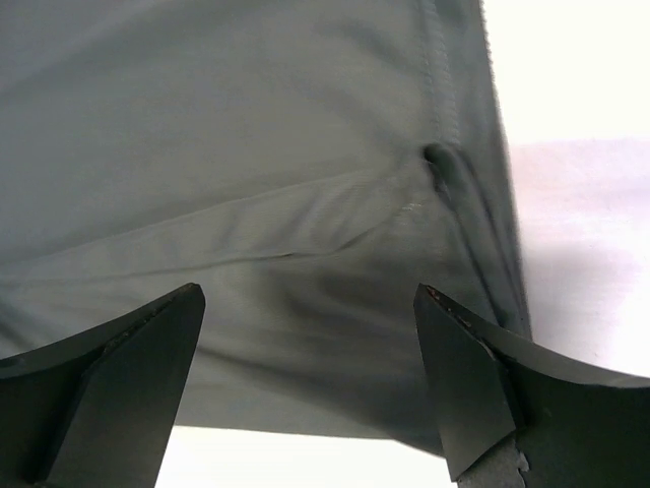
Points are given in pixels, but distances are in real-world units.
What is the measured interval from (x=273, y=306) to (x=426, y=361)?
81 mm

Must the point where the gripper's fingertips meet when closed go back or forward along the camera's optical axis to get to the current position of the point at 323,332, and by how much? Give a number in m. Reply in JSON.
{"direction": "forward", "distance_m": 0.037}

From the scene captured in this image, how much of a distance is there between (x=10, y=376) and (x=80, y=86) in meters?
0.17

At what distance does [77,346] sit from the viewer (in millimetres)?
86

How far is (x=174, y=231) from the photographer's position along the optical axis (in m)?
0.20

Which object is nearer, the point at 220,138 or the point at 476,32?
the point at 476,32

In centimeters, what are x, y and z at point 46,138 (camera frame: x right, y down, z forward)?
(-14.9, -5.9, 20.9)

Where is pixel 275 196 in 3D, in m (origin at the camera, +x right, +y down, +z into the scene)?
(-0.021, -0.023, 0.172)

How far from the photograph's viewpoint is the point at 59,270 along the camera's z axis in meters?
0.24

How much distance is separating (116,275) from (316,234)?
12.8 cm

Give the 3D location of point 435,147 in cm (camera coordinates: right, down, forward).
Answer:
(3.9, -3.7, 14.2)

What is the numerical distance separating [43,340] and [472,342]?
0.29 metres

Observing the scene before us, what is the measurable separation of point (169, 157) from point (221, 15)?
0.216 ft

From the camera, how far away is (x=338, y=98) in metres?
0.15

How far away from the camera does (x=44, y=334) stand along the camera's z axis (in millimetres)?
270

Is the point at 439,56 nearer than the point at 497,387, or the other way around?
the point at 497,387

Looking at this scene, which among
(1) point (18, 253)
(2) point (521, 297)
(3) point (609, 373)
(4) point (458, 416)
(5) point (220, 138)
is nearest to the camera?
(3) point (609, 373)

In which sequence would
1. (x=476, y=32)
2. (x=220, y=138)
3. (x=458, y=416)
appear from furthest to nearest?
(x=220, y=138) → (x=476, y=32) → (x=458, y=416)

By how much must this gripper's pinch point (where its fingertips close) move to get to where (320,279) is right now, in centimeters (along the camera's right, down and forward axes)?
(0.4, -0.4, 2.8)

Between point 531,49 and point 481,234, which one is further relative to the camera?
point 481,234

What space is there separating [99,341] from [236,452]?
0.590 feet

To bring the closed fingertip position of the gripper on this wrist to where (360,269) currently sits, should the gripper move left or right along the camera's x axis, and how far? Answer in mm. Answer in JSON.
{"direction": "right", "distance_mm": 21}

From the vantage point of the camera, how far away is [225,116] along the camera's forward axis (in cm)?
16.8

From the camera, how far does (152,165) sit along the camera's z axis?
19.0 cm

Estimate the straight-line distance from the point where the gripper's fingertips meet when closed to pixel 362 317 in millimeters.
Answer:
37

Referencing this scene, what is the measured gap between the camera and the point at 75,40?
18.2 centimetres

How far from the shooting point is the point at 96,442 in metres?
0.08
